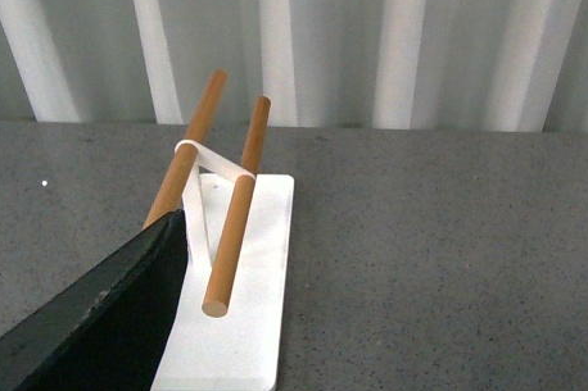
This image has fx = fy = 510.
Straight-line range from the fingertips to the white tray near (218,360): 341 mm.
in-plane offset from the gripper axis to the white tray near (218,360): 104 mm to the left, 278 mm down.
